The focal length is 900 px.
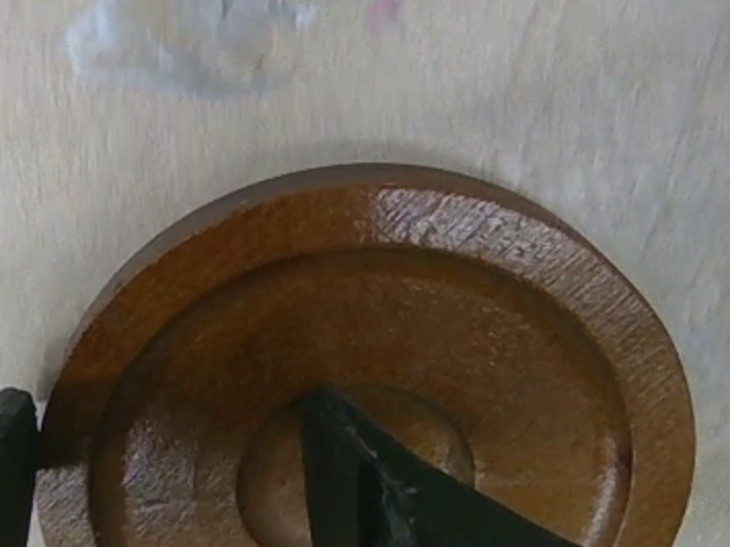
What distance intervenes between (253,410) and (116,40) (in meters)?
0.06

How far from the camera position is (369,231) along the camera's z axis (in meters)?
0.14

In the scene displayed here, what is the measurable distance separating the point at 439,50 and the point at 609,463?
0.08 meters

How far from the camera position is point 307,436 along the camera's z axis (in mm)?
143

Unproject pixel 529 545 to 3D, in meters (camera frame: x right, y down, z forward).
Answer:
(0.015, 0.025, 0.086)

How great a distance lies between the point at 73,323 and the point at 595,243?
8.6 centimetres

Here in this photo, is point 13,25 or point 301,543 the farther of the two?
point 301,543

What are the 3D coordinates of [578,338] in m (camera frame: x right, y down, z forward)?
(0.033, 0.011, 0.153)

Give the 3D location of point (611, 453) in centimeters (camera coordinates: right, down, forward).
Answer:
(4.1, 3.1, 16.1)

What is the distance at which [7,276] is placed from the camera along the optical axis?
13.9cm

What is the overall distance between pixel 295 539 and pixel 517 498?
0.04 m

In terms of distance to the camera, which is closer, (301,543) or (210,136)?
(210,136)

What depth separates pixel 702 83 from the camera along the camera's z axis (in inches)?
5.79

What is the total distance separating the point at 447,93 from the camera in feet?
0.46

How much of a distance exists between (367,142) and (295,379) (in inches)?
1.57

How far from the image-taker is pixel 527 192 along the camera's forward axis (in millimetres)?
149

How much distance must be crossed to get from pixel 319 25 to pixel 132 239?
0.04 meters

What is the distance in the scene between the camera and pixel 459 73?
14.0 cm

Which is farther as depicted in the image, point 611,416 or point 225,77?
point 611,416

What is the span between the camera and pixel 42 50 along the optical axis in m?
0.13

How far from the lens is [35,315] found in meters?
0.14
